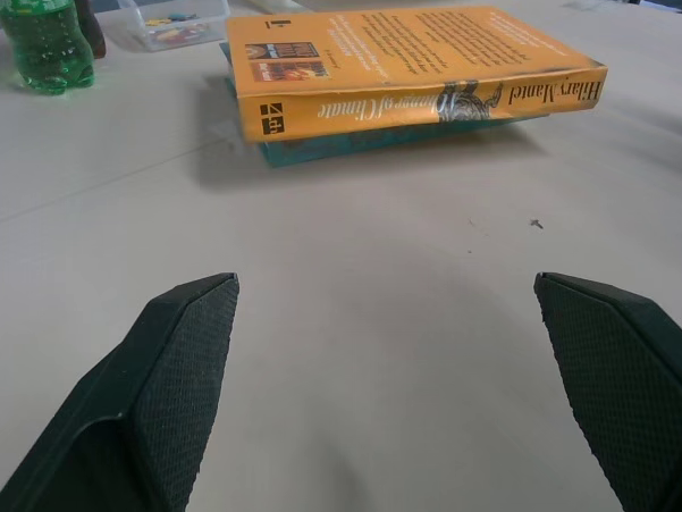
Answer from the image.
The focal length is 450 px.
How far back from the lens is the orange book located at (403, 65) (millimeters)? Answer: 298 millimeters or so.
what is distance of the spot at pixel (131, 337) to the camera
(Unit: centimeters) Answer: Approximately 6.8 centimeters.
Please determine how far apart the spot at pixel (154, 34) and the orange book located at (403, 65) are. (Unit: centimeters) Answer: Estimated: 34.7 centimeters.
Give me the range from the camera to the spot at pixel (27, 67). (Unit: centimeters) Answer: Maybe 40.8 centimeters.
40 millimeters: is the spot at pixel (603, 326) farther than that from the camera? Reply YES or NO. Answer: YES.
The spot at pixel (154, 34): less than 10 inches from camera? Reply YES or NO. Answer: NO.
